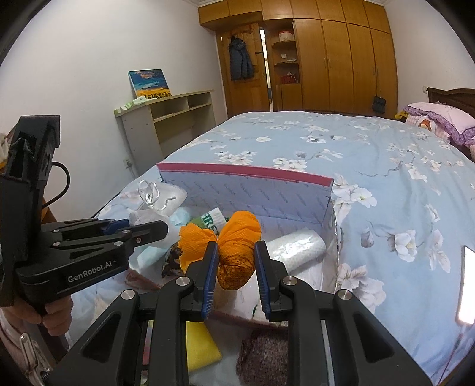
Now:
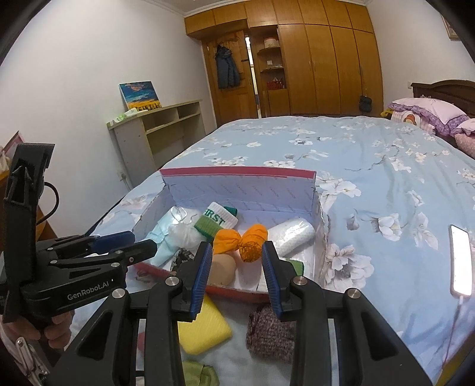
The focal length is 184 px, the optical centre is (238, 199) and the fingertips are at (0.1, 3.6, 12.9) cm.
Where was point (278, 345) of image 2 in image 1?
[270, 379]
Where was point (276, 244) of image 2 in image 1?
[280, 257]
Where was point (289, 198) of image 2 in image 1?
[299, 205]
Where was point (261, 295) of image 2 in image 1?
[256, 323]
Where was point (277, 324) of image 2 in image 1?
[271, 356]
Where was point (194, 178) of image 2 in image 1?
[193, 176]
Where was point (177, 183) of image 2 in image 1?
[175, 179]
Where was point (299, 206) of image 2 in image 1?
[309, 215]
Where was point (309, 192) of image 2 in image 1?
[323, 201]
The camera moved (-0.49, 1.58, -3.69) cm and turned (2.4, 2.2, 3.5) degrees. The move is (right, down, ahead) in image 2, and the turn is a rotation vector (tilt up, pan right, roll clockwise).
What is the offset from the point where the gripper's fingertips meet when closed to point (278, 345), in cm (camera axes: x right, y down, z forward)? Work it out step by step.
Same point in image 1: (270, 379)
Lens distortion: too large to triangulate
Estimated depth ≈ 12.8 cm
Right of the camera ≈ 3.8 cm
Down from the camera ≈ 13.6 cm
From the fingertips = (right, down, depth) − fingertips = (3.8, 13.6, 12.8) − (0.1, 3.6, 12.9) = (3.7, 10.0, -0.1) cm
Is that point where the fingertips would close? no
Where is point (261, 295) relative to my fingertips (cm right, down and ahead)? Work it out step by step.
Same point in image 1: (256, 323)
Lens distortion: too large to triangulate
Estimated depth ≈ 16.7 cm
Right of the camera ≈ 2.3 cm
Down from the camera ≈ 9.8 cm
From the fingertips = (right, down, depth) − fingertips = (2.3, 9.8, 16.7) − (0.1, 3.6, 12.9) = (2.2, 6.2, 3.8) cm
Is that point where the fingertips would close? no
